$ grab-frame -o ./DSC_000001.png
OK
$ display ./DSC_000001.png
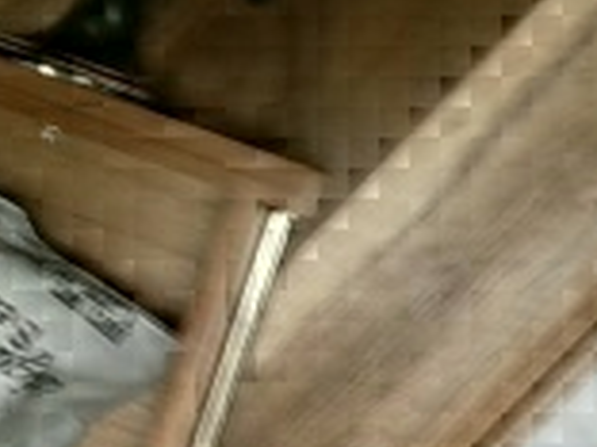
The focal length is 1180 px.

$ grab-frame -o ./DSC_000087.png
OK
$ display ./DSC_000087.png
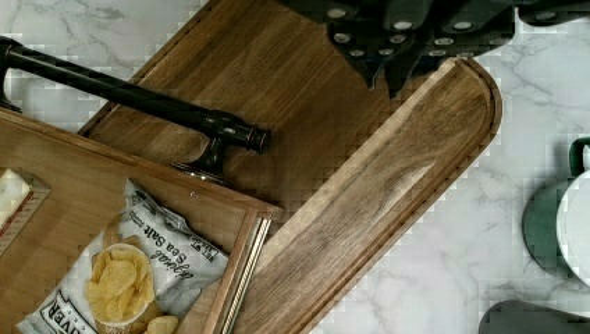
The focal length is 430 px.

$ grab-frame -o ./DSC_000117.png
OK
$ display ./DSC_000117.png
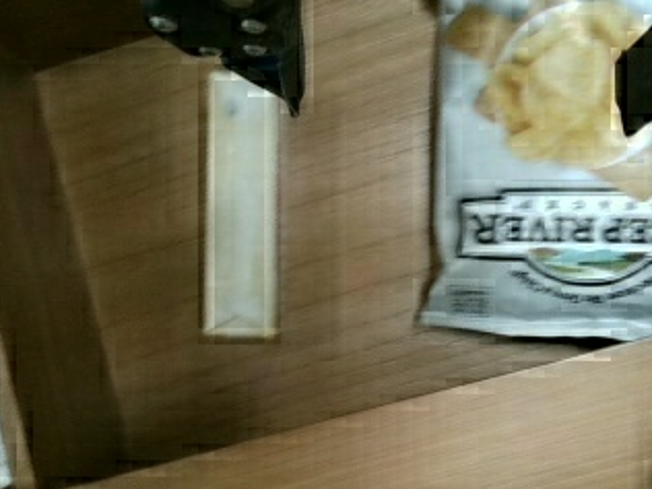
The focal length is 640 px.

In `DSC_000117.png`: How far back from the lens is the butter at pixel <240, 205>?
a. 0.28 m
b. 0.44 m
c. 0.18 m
a
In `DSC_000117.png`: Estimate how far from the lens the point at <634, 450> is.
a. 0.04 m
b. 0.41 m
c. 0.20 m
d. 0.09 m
c
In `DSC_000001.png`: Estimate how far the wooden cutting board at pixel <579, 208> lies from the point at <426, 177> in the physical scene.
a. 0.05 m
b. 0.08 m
a
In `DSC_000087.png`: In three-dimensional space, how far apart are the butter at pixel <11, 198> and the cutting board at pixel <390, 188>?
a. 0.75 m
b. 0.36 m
b
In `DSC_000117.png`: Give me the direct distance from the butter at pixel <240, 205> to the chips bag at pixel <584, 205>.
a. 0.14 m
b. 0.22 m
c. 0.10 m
a
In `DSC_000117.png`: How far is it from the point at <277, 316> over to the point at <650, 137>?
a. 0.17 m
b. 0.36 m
a
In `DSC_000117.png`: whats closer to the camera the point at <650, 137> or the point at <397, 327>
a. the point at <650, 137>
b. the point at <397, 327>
a
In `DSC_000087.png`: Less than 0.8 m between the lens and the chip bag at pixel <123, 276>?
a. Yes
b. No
a
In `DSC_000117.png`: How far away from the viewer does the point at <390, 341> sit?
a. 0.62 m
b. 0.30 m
b
